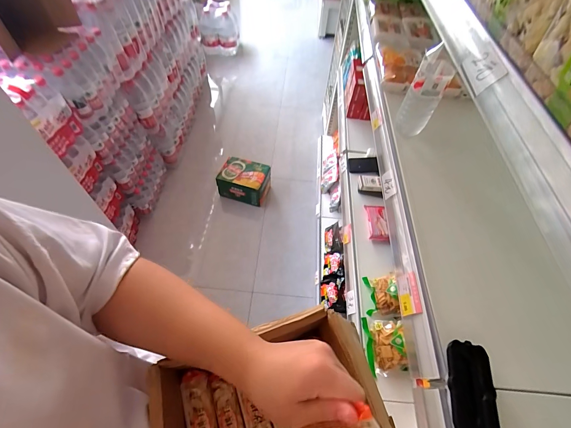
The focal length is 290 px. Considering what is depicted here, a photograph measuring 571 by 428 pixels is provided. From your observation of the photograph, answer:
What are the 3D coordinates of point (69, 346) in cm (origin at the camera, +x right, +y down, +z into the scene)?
(-19.1, 11.8, 25.7)

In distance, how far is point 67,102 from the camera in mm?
1046

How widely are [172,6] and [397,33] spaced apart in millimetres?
1426

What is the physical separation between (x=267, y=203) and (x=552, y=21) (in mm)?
1717

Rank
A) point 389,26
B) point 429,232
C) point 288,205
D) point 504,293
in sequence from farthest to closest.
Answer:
point 288,205 > point 389,26 > point 429,232 > point 504,293

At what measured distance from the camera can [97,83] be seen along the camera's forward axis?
113.1 cm

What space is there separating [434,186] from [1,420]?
71.5cm

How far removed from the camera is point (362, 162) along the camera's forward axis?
1137mm

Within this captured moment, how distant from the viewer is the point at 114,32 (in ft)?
4.15

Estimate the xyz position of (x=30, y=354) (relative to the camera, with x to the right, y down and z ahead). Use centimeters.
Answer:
(-19.6, 10.8, 22.4)

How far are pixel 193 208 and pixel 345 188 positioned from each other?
108.2cm

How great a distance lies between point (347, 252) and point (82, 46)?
126.4 centimetres

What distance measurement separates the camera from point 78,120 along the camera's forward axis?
1.12 m

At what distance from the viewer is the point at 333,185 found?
162.5 cm

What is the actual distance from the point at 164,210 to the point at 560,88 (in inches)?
73.40

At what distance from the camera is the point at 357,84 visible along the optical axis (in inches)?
47.23

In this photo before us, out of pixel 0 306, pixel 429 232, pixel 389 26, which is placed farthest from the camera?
pixel 389 26

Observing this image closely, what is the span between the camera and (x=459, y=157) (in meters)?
0.59

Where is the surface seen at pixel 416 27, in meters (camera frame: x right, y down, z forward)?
(0.412, -0.588, 0.914)

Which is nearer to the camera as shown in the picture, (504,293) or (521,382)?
(521,382)

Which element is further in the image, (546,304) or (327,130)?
(327,130)

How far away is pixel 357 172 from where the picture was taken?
1.15 m

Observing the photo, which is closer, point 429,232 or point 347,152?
point 429,232
